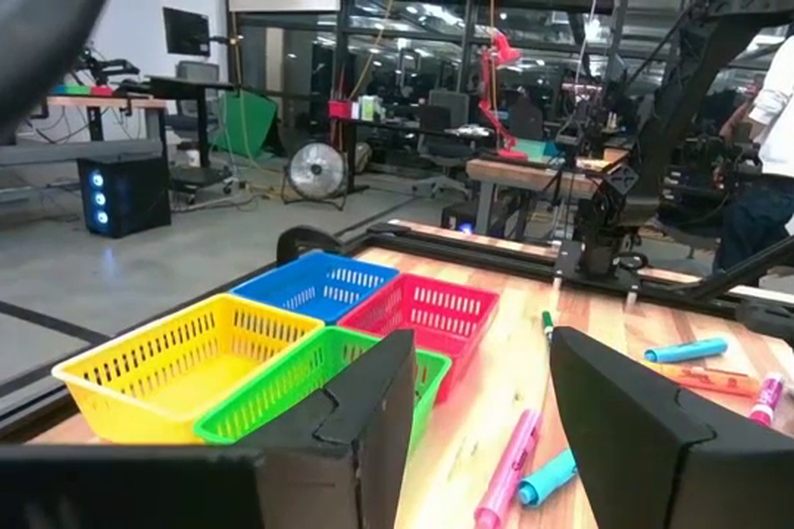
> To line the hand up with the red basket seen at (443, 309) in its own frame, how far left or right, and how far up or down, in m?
0.013 metres left, then 0.166 metres down
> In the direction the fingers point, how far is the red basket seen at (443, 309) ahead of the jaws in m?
0.384 metres
